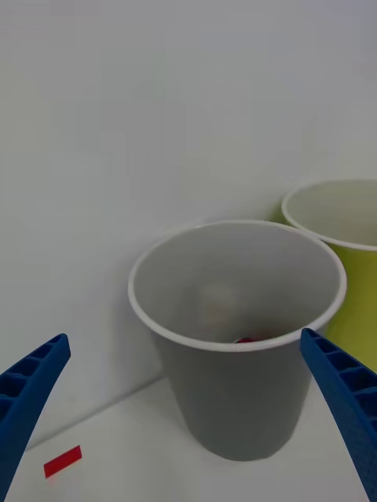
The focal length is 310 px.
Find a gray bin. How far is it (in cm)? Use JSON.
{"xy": [236, 400], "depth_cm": 28.0}
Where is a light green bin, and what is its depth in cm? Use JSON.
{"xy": [361, 289], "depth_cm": 34.6}
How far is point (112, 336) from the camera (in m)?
0.401
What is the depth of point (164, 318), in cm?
36.6
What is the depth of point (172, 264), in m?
0.373
